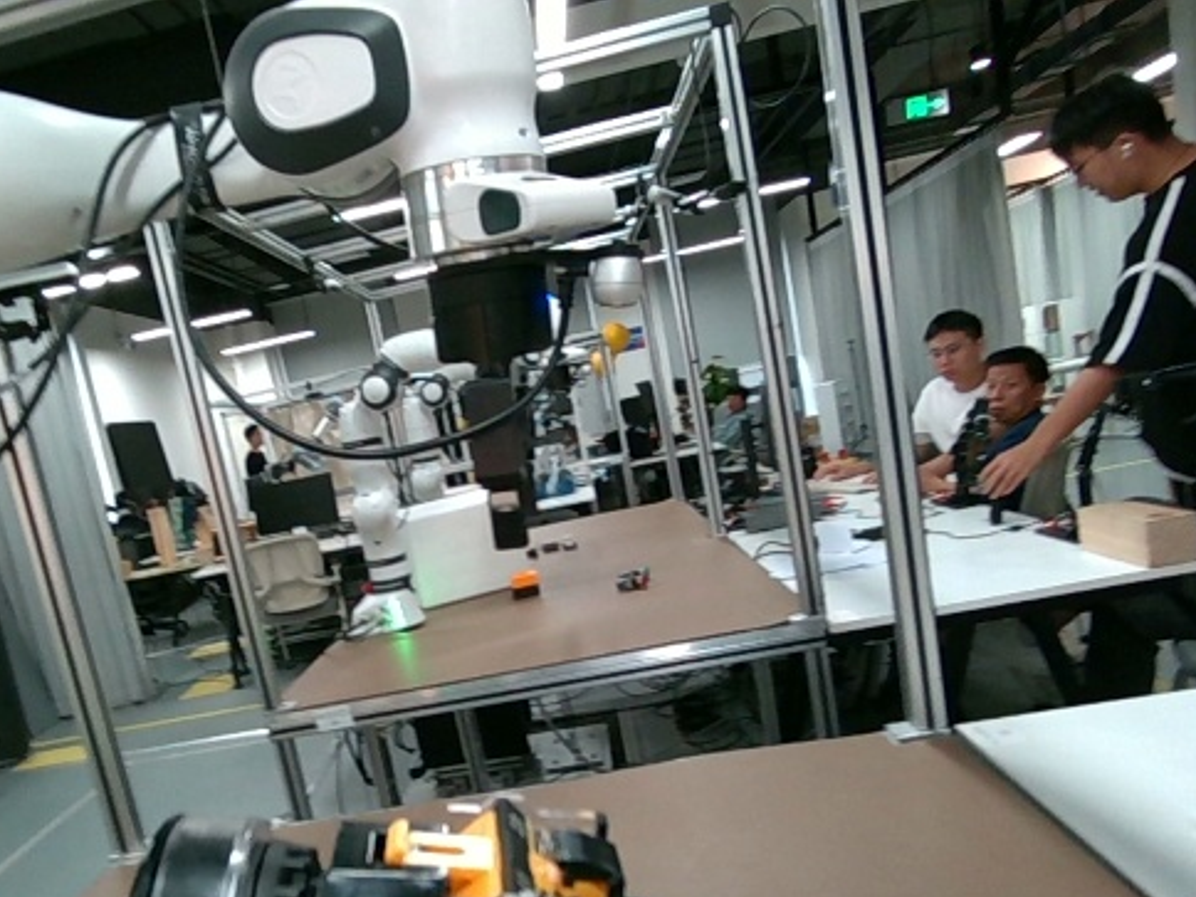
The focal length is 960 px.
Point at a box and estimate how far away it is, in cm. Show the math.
Location: (1130, 530)
Opposite edges: (1140, 502), (1140, 564)
Apparent size = 564 - 502 = 62 px
Real size ≈ 12.4 cm
Depth = focal length * real size / apparent size = 960 * 12.4 / 62 = 192.0 cm
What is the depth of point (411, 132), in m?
0.532
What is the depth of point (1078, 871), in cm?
90.1
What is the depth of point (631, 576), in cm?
272.2
